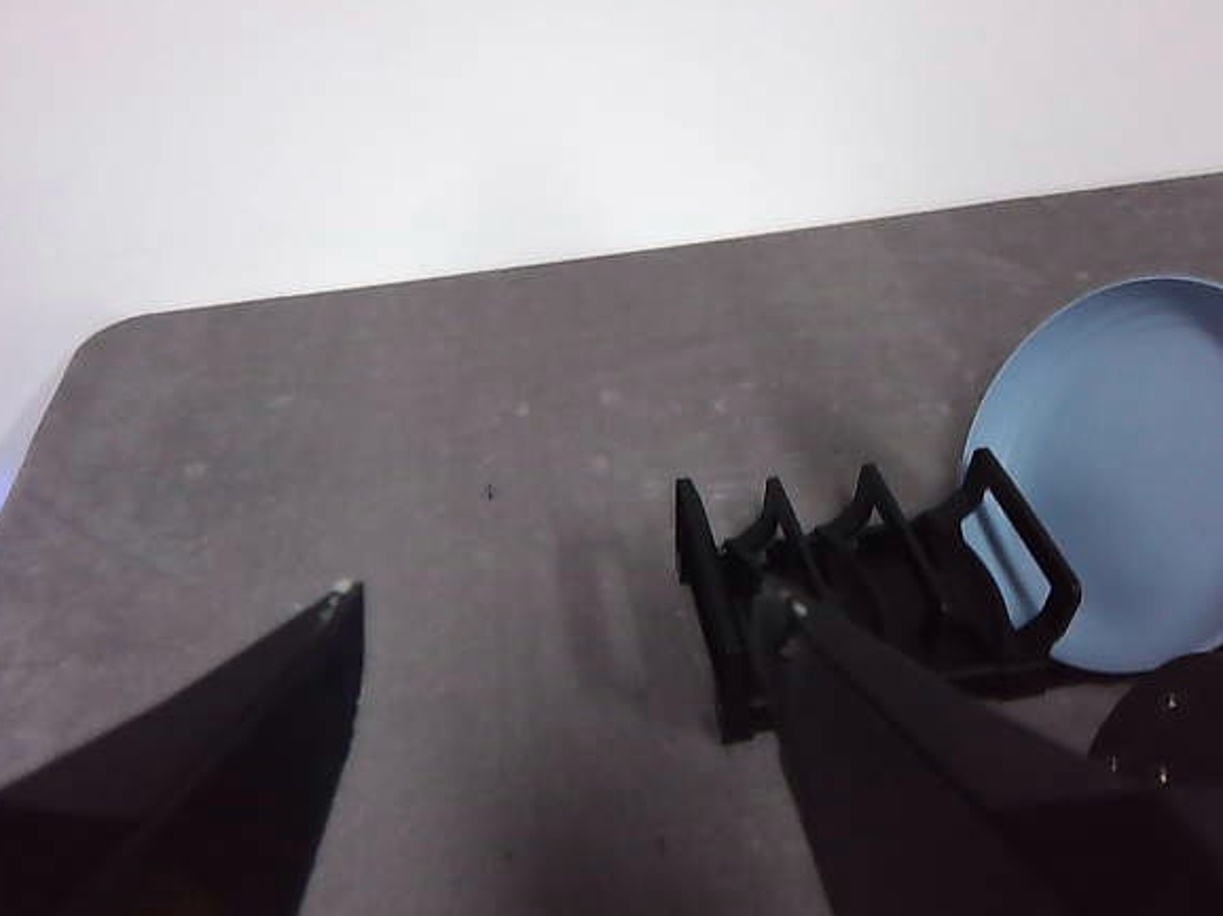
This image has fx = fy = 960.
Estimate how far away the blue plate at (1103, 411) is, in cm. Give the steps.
Actual size ~ 19.5 cm
Edge pixels: (1093, 295), (1093, 669)
Apparent size = 669 - 295 = 374 px
Distance from the camera = focal length * actual size / apparent size = 960 * 19.5 / 374 = 50.1 cm
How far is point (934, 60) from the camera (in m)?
0.804
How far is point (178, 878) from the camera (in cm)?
8.1
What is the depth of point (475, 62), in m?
0.757
